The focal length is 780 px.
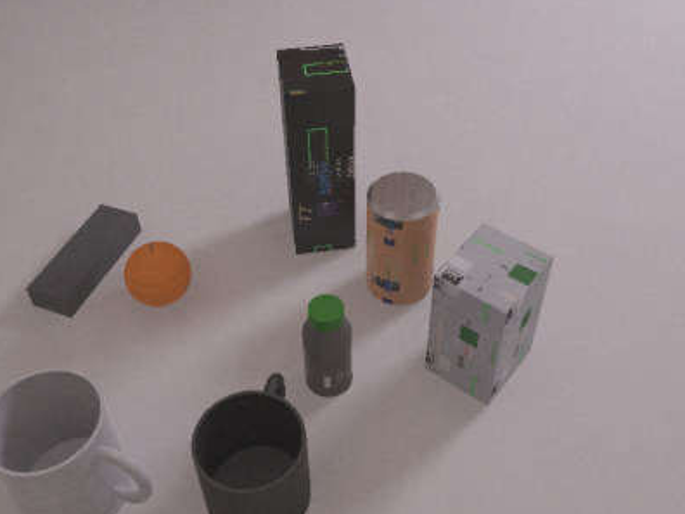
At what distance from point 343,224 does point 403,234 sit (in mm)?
116

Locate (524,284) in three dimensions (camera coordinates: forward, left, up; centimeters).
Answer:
(61.7, -14.3, -2.1)

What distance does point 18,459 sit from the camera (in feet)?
2.057

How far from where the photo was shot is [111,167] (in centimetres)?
92.3

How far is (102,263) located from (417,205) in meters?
0.331

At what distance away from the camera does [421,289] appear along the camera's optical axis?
756 mm

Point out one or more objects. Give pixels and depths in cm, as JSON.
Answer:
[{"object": "block", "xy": [83, 260], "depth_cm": 78.1}, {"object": "can", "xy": [402, 237], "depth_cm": 69.6}, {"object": "mug", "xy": [47, 436], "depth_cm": 65.0}]

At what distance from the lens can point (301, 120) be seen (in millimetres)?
694

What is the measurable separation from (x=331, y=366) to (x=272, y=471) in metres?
0.097

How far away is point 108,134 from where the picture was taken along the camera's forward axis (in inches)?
38.11

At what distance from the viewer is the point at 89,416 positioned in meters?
0.642

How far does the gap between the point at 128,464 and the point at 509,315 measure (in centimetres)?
30.3

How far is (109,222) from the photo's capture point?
0.819m

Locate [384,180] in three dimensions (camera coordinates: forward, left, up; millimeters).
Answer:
(712, -39, 70)

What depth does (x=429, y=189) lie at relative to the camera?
0.703 meters
